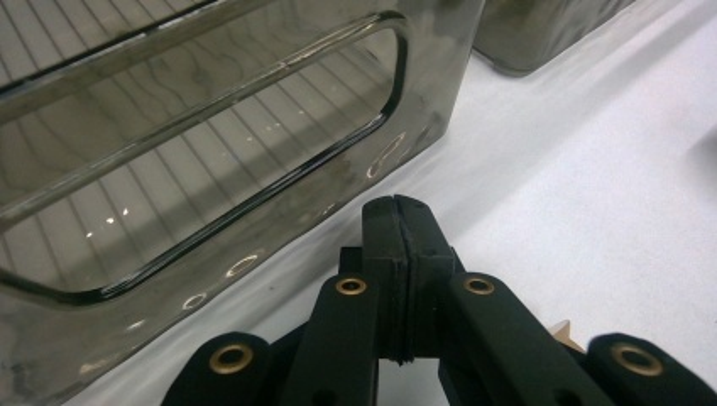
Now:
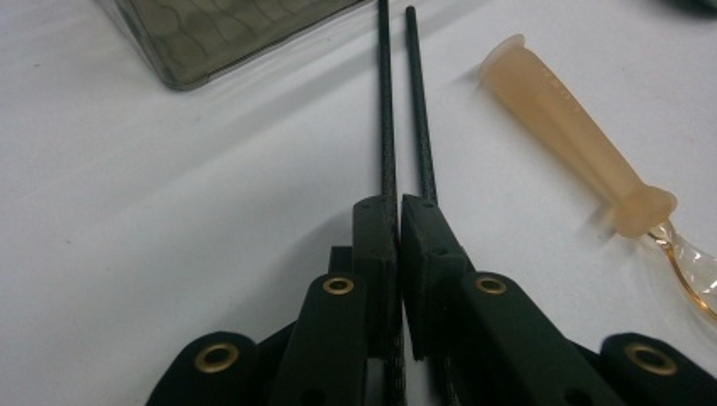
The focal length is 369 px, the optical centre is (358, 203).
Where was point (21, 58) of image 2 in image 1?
out of view
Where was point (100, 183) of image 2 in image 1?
out of view
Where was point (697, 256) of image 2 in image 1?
out of view
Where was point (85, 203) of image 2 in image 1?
out of view
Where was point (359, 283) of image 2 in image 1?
on the gripper
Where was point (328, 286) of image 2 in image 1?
on the gripper
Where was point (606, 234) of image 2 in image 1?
out of view
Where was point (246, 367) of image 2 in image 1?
on the gripper
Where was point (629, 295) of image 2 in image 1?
out of view
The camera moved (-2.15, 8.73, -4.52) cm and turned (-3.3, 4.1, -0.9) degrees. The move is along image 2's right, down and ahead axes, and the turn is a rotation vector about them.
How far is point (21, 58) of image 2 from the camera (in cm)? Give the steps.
Same point in image 1: out of view, so can't triangulate
Depth by eye ~ 14.0 cm
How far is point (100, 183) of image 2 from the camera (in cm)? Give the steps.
Same point in image 1: out of view, so can't triangulate
Depth by eye ~ 12.0 cm
